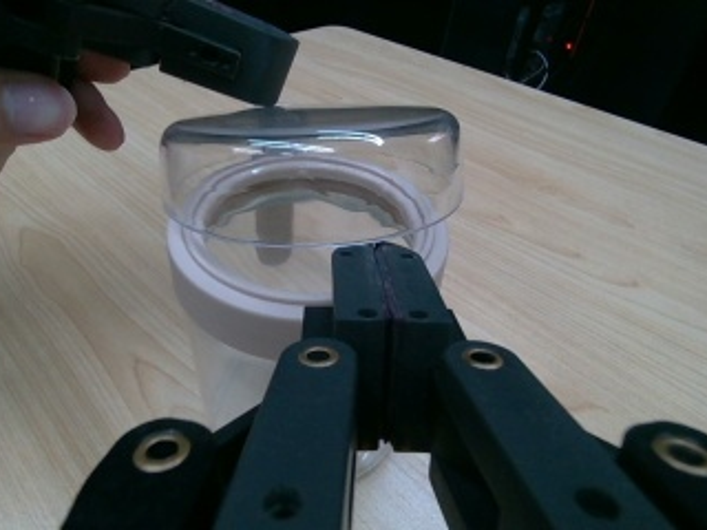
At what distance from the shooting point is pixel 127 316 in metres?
0.223

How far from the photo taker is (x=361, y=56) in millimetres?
533

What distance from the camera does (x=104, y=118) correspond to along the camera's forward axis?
6.29 inches

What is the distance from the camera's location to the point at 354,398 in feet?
0.210

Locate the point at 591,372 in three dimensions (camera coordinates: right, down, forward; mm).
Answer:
(107, 49, 222)

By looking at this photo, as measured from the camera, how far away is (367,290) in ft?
0.287

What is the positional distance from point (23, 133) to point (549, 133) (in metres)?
0.393

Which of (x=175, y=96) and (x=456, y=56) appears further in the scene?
(x=456, y=56)

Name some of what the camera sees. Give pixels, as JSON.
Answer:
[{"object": "jar", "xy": [308, 237]}]

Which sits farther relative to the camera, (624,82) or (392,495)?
(624,82)

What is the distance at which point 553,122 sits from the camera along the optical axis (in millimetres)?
433

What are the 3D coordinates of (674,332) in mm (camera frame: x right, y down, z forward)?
(160, 34, 246)

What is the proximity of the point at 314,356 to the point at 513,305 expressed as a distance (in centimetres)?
19.8

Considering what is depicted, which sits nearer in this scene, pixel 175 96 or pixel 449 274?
pixel 449 274

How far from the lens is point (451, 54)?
4.575ft

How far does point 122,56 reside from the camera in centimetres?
13.6

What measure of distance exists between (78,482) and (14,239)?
0.161 metres

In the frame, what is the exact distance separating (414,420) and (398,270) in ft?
0.093
